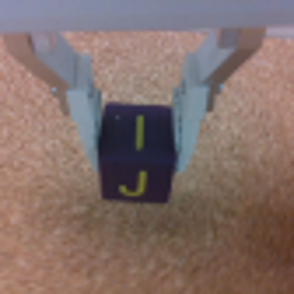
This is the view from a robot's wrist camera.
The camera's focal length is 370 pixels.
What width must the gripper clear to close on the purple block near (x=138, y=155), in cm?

3.5

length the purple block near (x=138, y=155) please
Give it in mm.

53

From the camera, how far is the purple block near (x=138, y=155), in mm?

175

